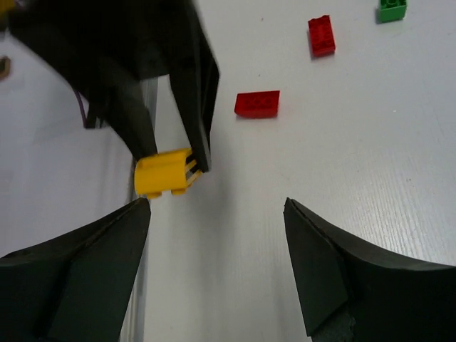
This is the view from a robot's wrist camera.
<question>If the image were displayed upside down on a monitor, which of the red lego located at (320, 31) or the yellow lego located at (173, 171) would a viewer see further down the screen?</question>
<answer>The red lego</answer>
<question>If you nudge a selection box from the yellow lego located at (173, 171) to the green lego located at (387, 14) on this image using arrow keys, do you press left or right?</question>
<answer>Right</answer>
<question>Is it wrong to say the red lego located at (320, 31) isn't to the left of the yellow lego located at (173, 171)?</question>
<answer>No</answer>
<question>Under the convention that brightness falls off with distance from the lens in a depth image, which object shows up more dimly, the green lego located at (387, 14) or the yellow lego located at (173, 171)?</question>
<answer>The green lego</answer>
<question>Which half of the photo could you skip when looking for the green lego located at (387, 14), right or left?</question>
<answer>Left</answer>
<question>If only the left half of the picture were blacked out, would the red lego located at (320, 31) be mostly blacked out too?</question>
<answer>No</answer>
